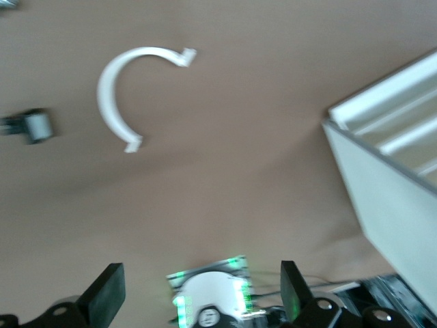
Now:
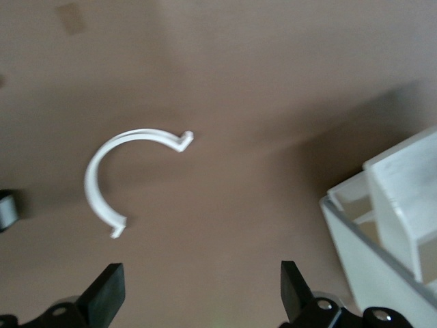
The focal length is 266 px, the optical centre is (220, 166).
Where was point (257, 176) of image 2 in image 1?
[259, 94]
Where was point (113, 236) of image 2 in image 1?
[128, 151]
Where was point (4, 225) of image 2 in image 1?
[37, 136]
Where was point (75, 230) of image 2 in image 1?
[97, 146]
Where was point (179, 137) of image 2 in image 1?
[182, 52]
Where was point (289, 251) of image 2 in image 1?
[295, 174]
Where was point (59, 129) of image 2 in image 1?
[76, 48]
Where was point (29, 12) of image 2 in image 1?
out of view
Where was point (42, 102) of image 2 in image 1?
[60, 21]
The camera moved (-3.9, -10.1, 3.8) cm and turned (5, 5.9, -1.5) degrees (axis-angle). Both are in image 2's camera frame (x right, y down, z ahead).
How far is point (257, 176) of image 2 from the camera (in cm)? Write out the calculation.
Same point in image 1: (259, 94)
Lens distortion: small
Without the rotation = (259, 94) rotated by (-5, -5.9, 1.5) degrees = (232, 120)
Shift in y = 120 − 176 = -56 px
Pixels from centre = 120 − 166 = -46 px
Depth = (focal length × move down − pixels from centre × move ahead) ÷ shift = (266 × (-10.1) − (-46) × 3.8) ÷ (-56) = (-2686.6 − (-174.8)) ÷ (-56) = -2511.8 ÷ (-56) = 44.9 cm
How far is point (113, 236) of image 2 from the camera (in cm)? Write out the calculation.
Same point in image 1: (128, 151)
Lens distortion: small
Without the rotation = (128, 151) rotated by (-5, -5.9, 1.5) degrees = (96, 171)
Shift in y = 171 − 236 = -65 px
Pixels from centre = 171 − 166 = 5 px
Depth = (focal length × move down − pixels from centre × move ahead) ÷ shift = (266 × (-10.1) − 5 × 3.8) ÷ (-65) = (-2686.6 − 19) ÷ (-65) = -2705.6 ÷ (-65) = 41.6 cm
